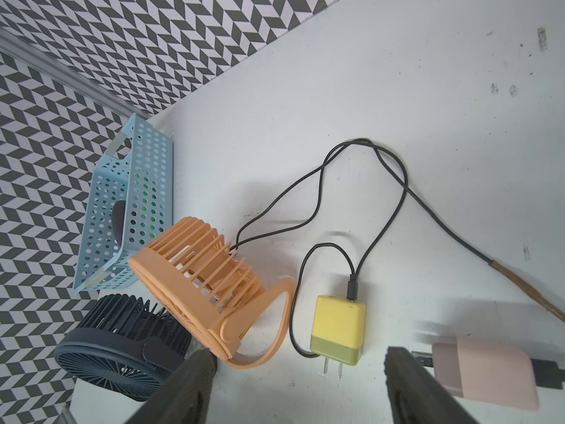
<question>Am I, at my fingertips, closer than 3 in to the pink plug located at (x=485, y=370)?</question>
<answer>no</answer>
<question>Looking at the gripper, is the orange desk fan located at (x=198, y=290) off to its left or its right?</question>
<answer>My answer: left.</answer>
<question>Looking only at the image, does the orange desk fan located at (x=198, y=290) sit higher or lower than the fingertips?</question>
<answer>The orange desk fan located at (x=198, y=290) is higher in the image.</answer>
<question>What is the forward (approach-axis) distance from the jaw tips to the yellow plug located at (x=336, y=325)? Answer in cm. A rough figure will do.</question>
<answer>About 7 cm.</answer>
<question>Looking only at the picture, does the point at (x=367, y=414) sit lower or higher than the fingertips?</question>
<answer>In the picture, the point at (x=367, y=414) appears lower than the fingertips.</answer>
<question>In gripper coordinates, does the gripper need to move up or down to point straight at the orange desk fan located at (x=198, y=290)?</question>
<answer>Move down.</answer>
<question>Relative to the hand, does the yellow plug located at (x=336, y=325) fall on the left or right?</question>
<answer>Right!</answer>
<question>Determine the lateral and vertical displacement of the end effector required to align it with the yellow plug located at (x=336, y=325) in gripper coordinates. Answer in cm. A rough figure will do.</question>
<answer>You'd move 4 cm right and 7 cm down.</answer>
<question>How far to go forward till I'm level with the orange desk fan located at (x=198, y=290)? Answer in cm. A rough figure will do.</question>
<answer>That'd be 8 cm.</answer>
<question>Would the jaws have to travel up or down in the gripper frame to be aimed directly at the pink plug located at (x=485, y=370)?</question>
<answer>Go down.</answer>
